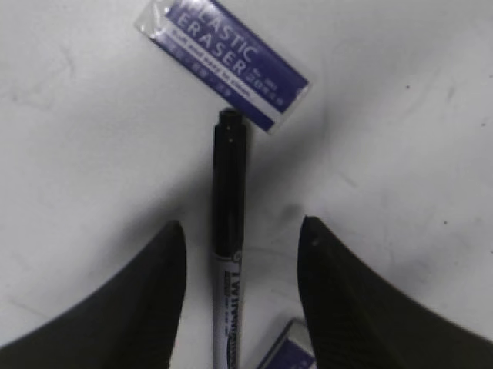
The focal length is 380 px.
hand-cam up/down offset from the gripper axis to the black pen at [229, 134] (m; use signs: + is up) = 0.035
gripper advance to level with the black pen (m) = 0.010
